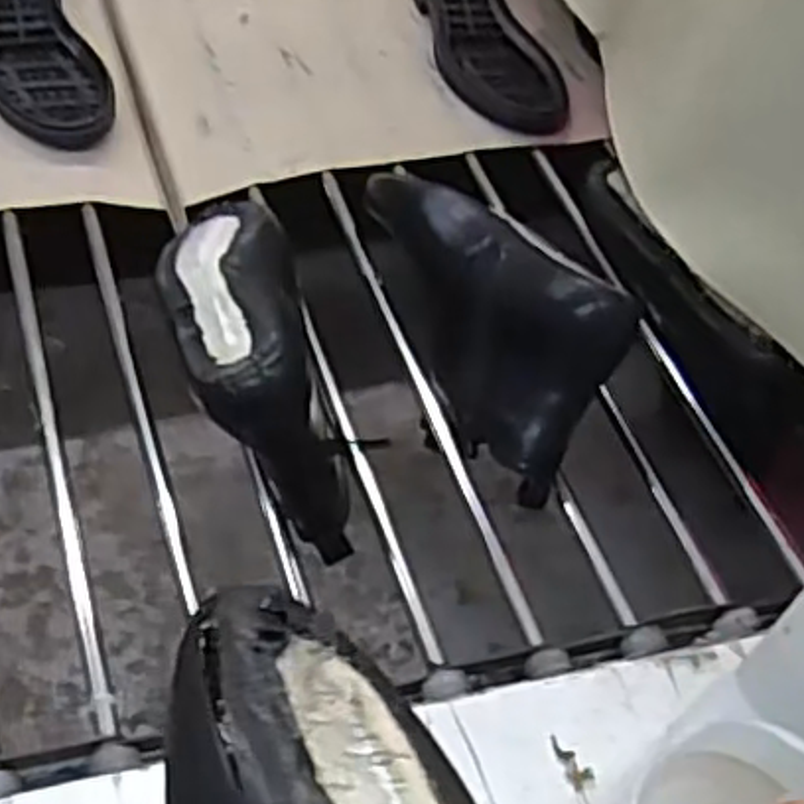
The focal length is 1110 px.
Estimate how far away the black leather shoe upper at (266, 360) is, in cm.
66.4
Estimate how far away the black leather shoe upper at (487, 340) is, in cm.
70.5
